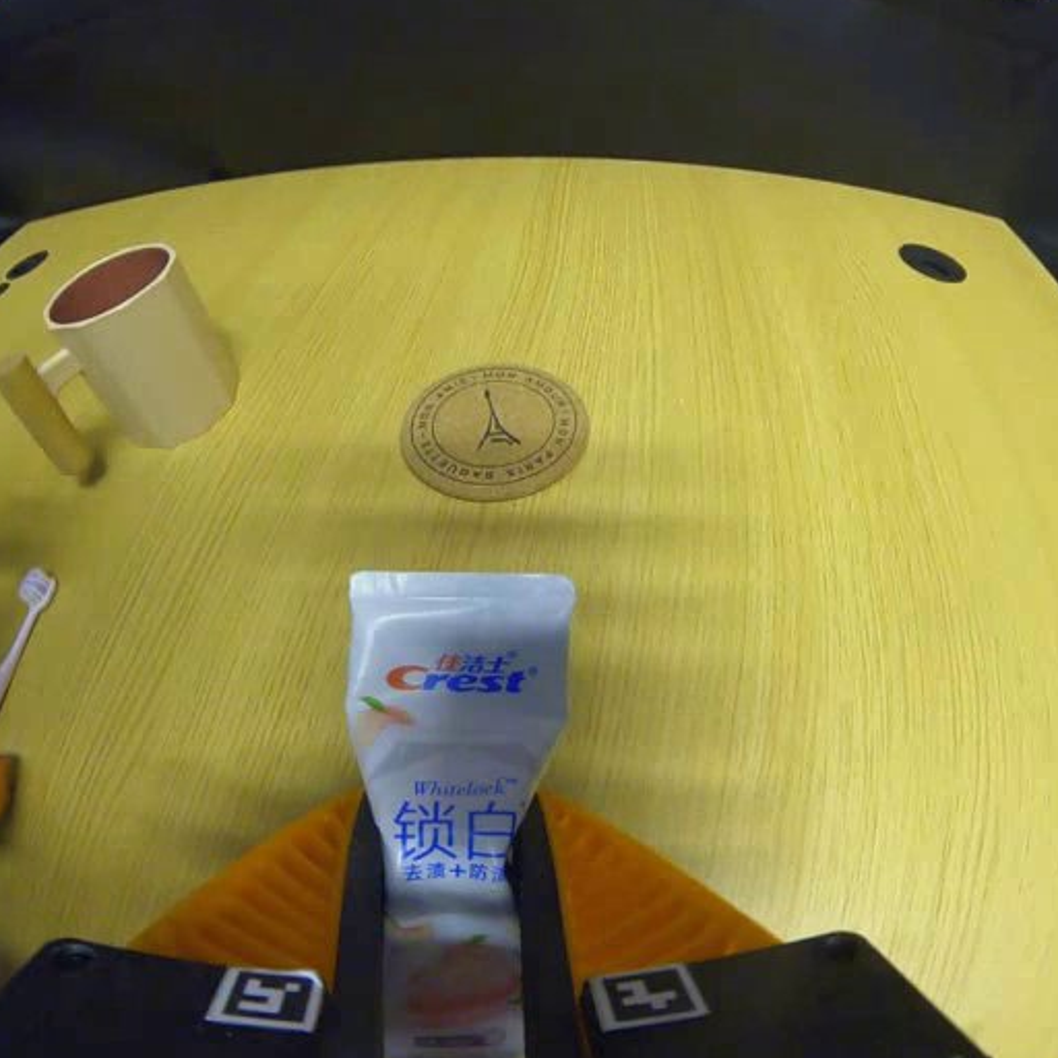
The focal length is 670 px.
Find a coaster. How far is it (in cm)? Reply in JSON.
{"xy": [499, 418], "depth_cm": 34.7}
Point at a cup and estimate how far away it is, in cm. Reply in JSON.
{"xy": [122, 315], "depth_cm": 29.0}
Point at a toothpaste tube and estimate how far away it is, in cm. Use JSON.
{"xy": [453, 800], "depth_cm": 12.1}
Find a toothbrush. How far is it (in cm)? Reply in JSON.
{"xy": [40, 583], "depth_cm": 30.8}
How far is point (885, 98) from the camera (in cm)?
33.6
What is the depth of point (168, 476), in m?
0.351
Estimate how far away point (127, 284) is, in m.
0.332
